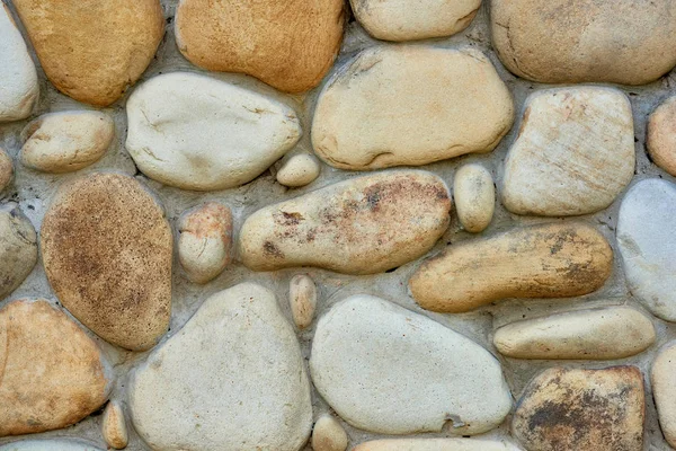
**Question:** How far does the rough textured stone at 349,224 extend at its longest? Answer in a sentence.
**Answer:** The true length of the rough textured stone at 349,224, not its pixel size, is 0.24 meters.

